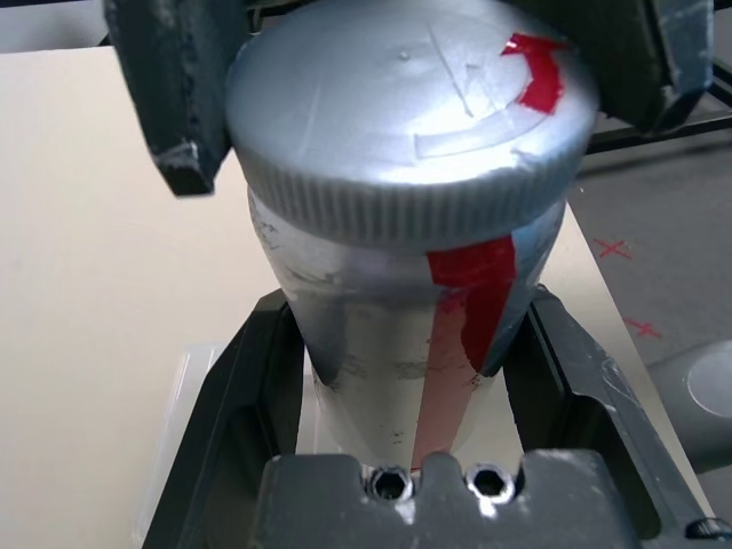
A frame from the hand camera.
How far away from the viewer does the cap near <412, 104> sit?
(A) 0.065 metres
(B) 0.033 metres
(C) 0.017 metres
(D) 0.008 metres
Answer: (A)
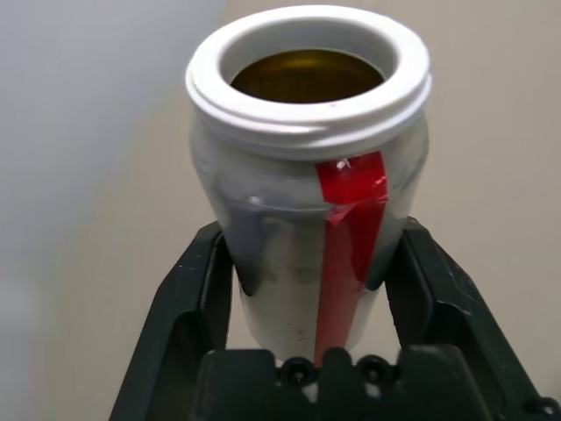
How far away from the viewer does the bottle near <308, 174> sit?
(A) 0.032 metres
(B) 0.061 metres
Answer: (B)
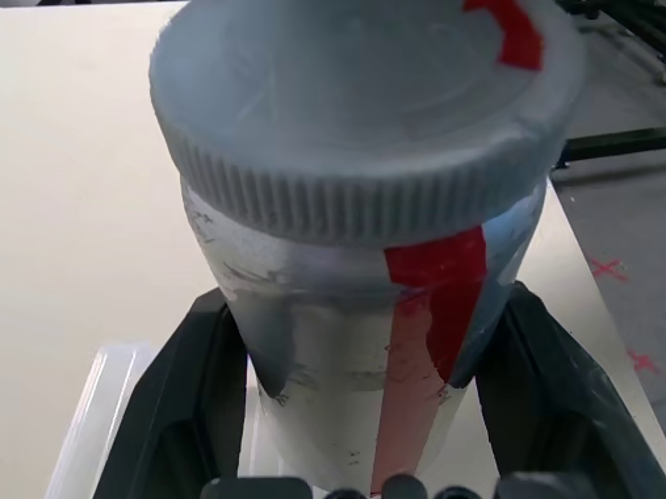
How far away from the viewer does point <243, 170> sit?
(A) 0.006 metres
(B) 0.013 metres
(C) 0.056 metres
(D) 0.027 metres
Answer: (C)
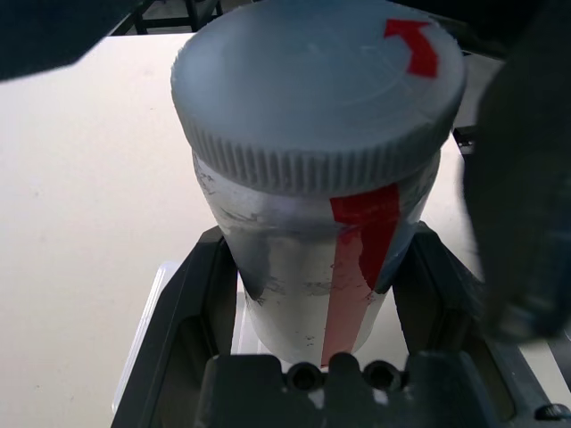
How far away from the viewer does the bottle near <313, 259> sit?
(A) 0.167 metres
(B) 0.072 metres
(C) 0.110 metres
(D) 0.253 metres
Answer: (B)
